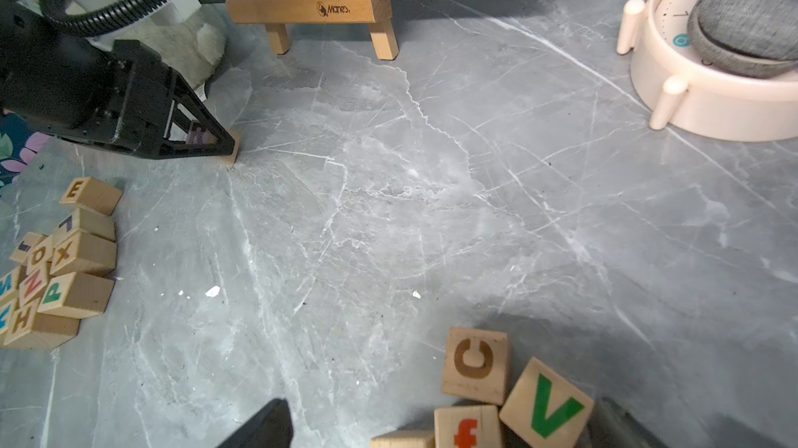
- forward gap from the jaw tips along the gripper's pointing direction to the wooden stand at (346, 7): 257 mm
- gripper aim correction toward the wooden stand at (346, 7): left 75 mm and up 140 mm
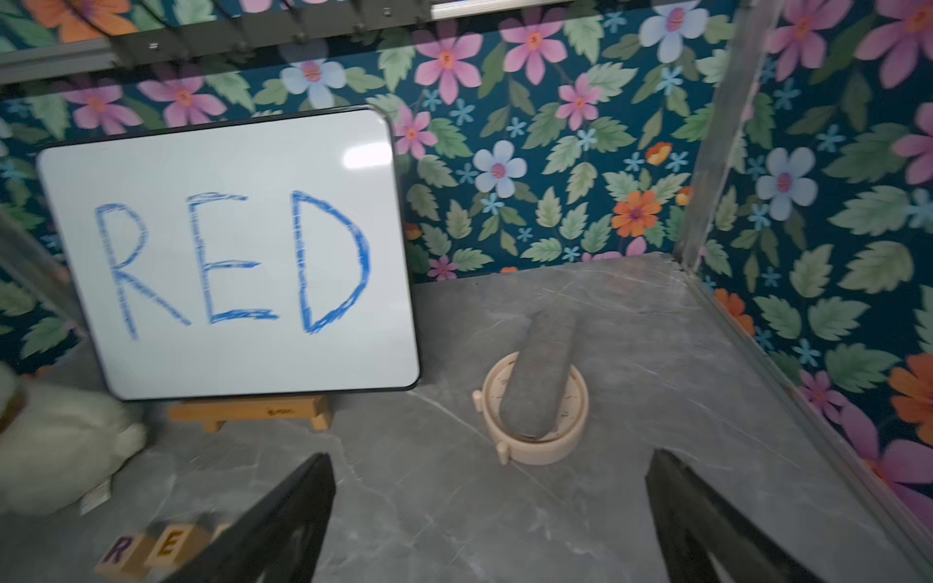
- forward gap from the jaw tips along the gripper's pointing direction to the wooden stand at (280, 407): 227 mm
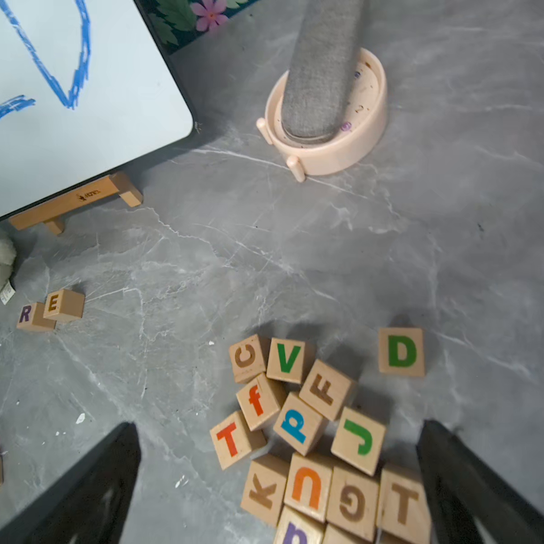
- forward gap from the jaw tips along the gripper's pointing direction to the wooden stand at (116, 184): 313 mm
